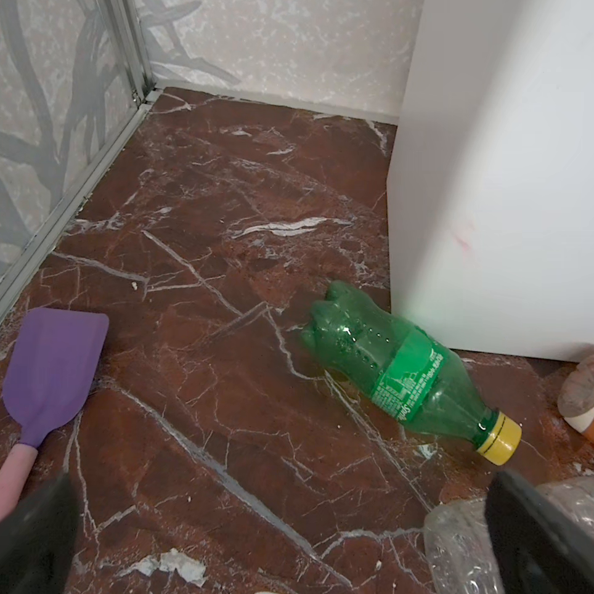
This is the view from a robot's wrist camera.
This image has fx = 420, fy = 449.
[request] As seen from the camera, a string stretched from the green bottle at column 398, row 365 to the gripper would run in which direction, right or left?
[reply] Left.
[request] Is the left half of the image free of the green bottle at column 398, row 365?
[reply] Yes.
